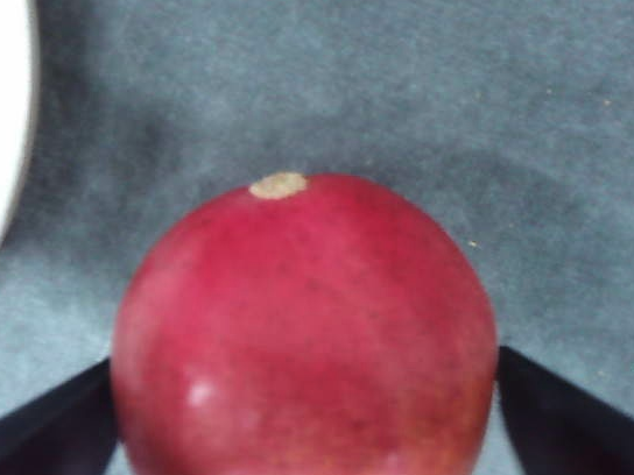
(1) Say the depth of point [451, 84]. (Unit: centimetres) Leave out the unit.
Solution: 13.6
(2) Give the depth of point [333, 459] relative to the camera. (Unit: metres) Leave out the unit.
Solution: 0.076
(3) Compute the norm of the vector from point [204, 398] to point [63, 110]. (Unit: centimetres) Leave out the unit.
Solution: 9.9
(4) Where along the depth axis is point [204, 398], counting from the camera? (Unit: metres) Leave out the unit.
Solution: 0.080
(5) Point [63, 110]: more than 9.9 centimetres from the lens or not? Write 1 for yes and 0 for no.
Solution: 1
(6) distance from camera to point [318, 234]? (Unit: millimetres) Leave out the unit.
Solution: 88
